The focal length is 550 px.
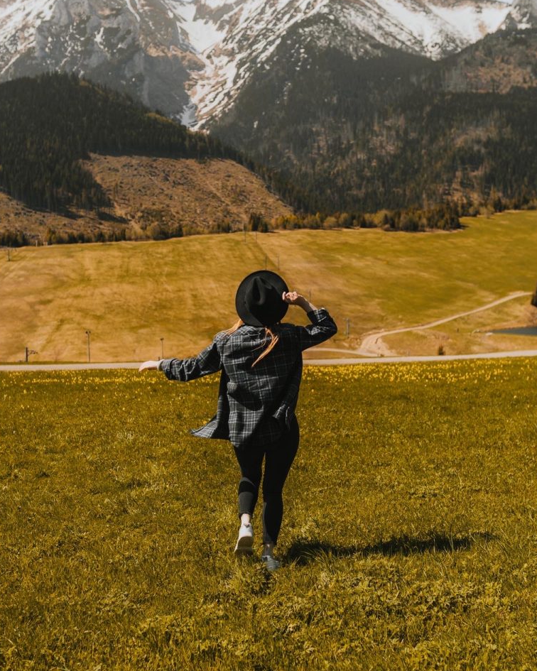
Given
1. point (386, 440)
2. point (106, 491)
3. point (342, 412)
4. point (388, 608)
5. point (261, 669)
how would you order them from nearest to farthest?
1. point (261, 669)
2. point (388, 608)
3. point (106, 491)
4. point (386, 440)
5. point (342, 412)

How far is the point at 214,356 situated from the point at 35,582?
12.3 feet

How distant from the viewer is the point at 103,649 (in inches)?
216

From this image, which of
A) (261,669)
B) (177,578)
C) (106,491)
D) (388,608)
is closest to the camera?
(261,669)

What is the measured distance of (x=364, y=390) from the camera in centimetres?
2317

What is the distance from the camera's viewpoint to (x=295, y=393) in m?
7.86

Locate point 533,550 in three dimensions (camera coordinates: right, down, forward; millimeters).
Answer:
(3503, 2845, 7263)

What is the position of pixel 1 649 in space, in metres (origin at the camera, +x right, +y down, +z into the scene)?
(-2.66, 3.13, 5.55)

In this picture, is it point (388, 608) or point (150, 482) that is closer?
point (388, 608)

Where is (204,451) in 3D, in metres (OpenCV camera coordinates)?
(-1.65, 3.01, 14.35)

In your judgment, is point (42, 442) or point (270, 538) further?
point (42, 442)

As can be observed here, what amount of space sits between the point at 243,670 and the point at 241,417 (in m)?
3.38

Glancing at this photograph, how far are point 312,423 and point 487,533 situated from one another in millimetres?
9412

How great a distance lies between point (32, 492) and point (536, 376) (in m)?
20.1

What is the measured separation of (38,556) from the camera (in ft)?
26.8

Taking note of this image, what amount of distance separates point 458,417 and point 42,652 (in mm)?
14687

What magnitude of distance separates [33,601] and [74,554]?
62.7 inches

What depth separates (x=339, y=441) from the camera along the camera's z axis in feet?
50.6

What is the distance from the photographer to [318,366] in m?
42.0

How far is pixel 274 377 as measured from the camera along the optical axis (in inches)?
306

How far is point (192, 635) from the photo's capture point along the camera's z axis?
561 centimetres

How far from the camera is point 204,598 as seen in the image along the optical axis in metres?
6.62

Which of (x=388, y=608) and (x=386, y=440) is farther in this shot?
(x=386, y=440)
